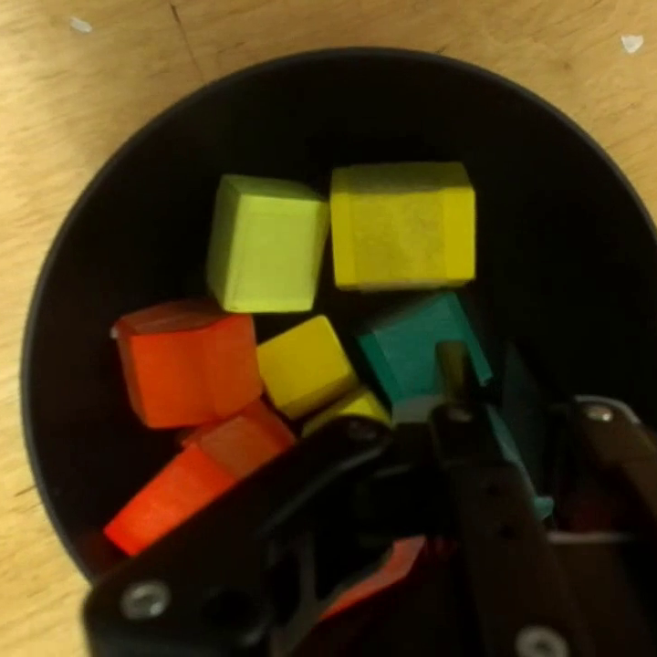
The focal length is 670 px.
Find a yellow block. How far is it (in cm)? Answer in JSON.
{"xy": [306, 368], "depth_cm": 20.8}
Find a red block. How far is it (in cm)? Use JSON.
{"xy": [183, 343], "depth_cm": 18.1}
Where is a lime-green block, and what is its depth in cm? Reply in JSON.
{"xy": [269, 231], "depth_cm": 18.3}
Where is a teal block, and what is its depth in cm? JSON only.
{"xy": [399, 343], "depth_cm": 20.8}
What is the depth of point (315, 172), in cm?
20.1
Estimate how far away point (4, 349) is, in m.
0.218
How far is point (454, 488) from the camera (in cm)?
9.7
